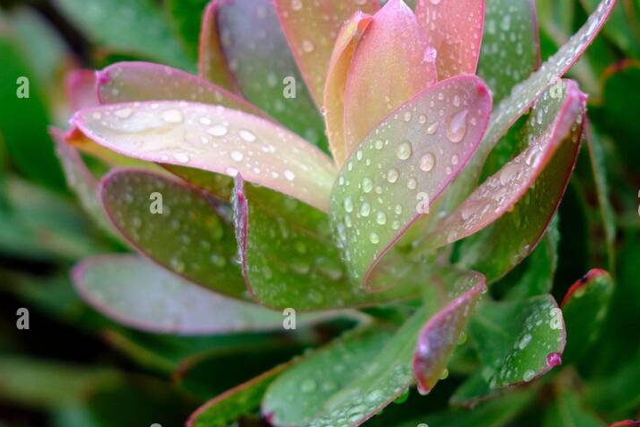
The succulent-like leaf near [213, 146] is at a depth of 12.5 inches.
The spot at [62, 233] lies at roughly 17.2 inches from the camera.
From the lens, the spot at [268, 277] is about 13.0 inches away.
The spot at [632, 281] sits 14.7 inches from the camera.
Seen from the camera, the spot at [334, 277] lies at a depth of 13.6 inches.
